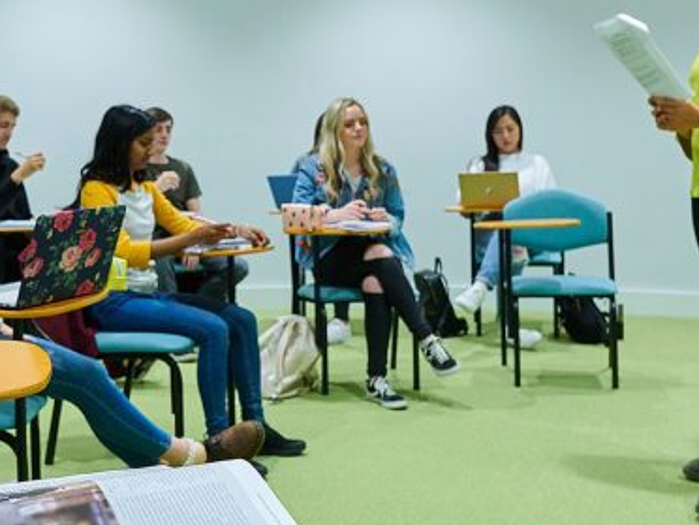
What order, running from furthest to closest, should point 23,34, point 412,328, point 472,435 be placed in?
point 23,34
point 412,328
point 472,435

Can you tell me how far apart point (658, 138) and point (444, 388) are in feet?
11.5

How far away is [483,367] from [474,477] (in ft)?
6.72

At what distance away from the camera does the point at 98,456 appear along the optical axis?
4.21 m

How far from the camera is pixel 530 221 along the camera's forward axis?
565 cm

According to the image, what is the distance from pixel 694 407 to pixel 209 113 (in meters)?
4.71

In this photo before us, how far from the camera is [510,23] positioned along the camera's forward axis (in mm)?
8606

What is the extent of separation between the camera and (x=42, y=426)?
4748 mm

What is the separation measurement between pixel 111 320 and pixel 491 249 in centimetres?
358

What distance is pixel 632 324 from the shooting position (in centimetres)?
778

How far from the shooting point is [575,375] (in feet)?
19.1

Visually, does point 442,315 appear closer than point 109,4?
Yes

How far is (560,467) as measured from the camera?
414 centimetres

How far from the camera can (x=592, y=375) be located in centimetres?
585

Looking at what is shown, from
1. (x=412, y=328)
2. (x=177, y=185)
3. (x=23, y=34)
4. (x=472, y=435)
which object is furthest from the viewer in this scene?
(x=23, y=34)

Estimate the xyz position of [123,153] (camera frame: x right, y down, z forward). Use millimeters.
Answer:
(-835, -402, 4126)

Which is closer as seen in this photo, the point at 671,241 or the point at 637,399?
the point at 637,399

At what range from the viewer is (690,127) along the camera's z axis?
346 centimetres

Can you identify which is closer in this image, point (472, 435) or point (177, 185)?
point (472, 435)

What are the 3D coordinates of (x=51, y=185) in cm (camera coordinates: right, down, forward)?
(-217, -56, 808)

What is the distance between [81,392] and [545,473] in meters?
1.84

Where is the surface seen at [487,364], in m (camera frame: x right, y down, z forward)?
(0.70, 0.53, 6.14)

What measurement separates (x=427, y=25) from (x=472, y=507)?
565 centimetres
